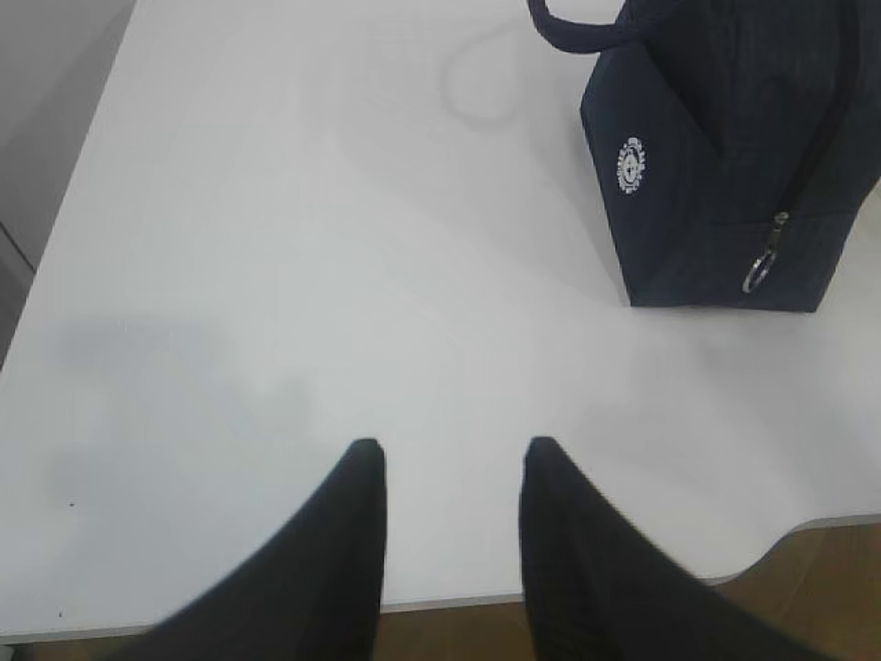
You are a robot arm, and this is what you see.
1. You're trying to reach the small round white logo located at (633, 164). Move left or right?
Right.
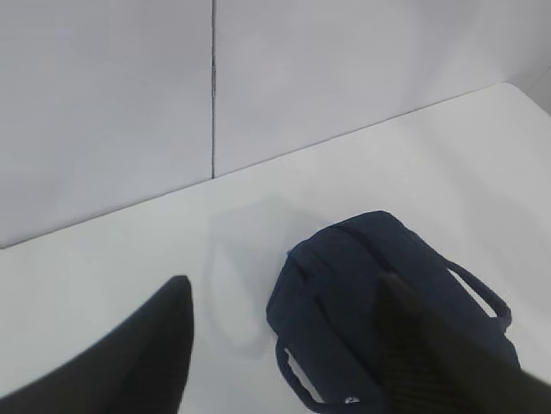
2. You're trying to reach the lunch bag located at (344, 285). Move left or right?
Right.
